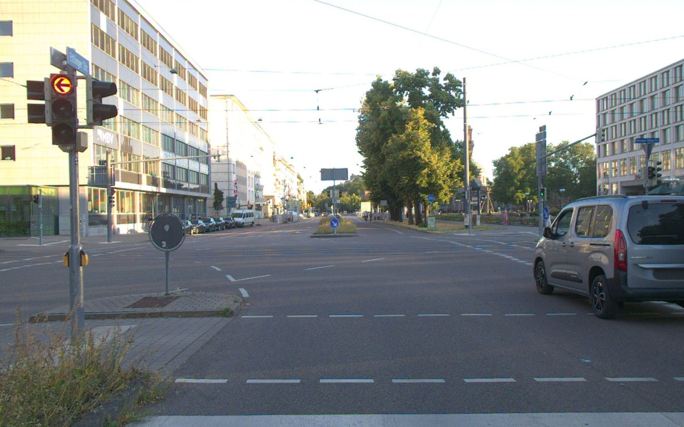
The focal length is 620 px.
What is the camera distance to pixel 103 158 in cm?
5626

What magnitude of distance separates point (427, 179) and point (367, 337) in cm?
5315

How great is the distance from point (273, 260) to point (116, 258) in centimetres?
683

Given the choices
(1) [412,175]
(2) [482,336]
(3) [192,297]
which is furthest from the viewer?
(1) [412,175]

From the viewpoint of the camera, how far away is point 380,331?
8.47 metres

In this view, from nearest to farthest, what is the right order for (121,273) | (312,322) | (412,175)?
1. (312,322)
2. (121,273)
3. (412,175)

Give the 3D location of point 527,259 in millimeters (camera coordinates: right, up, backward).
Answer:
(5819, -1365, -19502)

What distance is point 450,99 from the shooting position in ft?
220

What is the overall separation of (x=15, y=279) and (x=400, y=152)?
1806 inches

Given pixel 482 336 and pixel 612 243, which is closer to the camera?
pixel 482 336

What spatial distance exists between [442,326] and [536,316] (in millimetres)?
1826

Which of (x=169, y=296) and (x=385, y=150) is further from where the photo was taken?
(x=385, y=150)

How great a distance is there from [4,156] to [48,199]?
9911mm

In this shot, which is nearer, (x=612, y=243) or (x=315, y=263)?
(x=612, y=243)

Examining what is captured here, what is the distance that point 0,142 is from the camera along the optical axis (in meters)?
52.8

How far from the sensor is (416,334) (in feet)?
27.3

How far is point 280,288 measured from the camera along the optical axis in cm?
1339

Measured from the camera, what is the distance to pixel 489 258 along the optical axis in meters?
19.9

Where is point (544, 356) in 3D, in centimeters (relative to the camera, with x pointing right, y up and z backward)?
(227, -153, -698)

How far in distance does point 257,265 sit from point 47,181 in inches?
1616

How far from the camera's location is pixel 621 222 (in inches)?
366

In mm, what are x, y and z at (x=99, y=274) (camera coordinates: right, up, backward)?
(-6783, -1618, -17545)

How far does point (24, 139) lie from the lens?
52.8 meters
